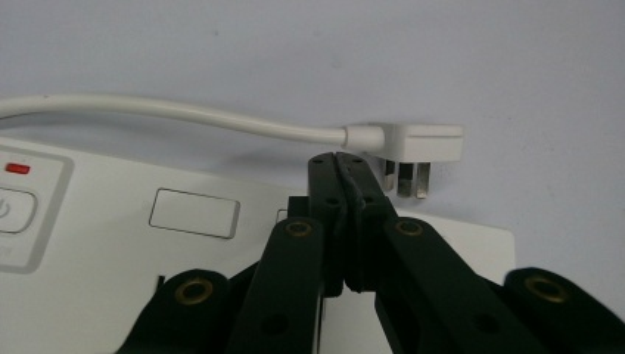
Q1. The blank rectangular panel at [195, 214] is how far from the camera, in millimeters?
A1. Close to 115 mm.

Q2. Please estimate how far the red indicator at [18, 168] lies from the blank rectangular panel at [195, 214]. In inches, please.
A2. My estimate is 2.3 in.

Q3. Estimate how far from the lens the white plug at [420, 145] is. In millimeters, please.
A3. 133 mm from the camera.

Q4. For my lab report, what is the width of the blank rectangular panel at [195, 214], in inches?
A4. About 0.5 in, judging by the image.

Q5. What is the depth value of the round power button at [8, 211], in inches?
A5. 4.0 in, roughly.

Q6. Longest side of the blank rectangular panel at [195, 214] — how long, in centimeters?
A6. Best guess, 2.9 cm.

